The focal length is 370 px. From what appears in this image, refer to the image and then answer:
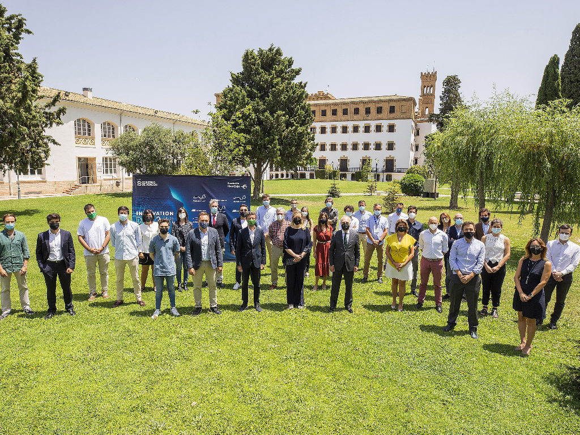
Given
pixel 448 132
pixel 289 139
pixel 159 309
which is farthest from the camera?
pixel 289 139

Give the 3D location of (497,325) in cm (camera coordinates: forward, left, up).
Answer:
(762, -427, -223)

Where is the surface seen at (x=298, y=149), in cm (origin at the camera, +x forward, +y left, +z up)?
(3186, -76, 583)

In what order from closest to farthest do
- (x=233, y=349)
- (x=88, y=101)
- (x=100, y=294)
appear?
(x=233, y=349) → (x=100, y=294) → (x=88, y=101)

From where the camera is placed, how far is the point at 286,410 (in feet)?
16.3

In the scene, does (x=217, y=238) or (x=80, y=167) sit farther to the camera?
(x=80, y=167)

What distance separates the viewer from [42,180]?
3484 cm

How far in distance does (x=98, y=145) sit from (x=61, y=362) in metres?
39.4

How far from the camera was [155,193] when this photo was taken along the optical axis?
11773mm

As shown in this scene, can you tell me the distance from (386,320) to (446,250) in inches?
82.7

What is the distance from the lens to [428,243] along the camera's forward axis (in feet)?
27.4

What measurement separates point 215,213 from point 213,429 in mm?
6116

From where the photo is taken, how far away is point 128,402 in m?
5.05

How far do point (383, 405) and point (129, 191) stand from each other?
1399 inches

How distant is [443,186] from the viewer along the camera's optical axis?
54.2m

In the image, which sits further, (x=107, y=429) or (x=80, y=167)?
(x=80, y=167)

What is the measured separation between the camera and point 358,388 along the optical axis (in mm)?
5461

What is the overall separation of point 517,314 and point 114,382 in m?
8.16

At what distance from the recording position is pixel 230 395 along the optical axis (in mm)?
5234

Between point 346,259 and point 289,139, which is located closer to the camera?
point 346,259

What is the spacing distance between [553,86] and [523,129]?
29078mm

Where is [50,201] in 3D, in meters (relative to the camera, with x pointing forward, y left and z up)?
(26.75, 17.32, 1.17)

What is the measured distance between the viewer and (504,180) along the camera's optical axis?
1464cm
